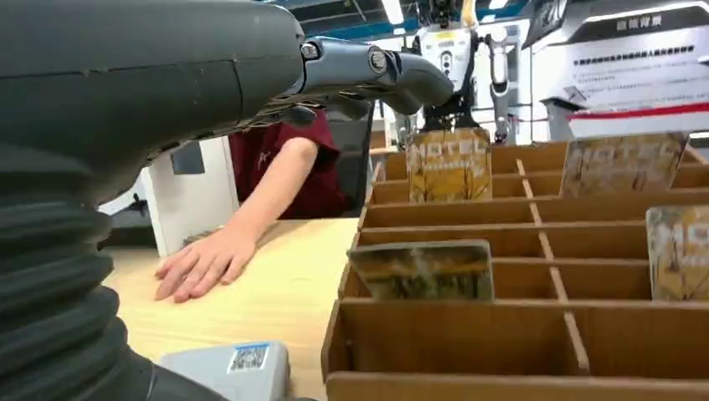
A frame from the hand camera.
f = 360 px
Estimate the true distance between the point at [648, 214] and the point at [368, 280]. 12.7 cm
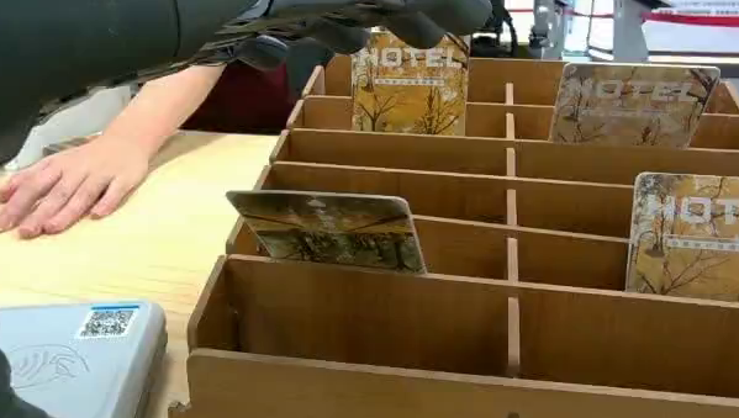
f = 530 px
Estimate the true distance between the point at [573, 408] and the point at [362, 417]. 5.9 cm
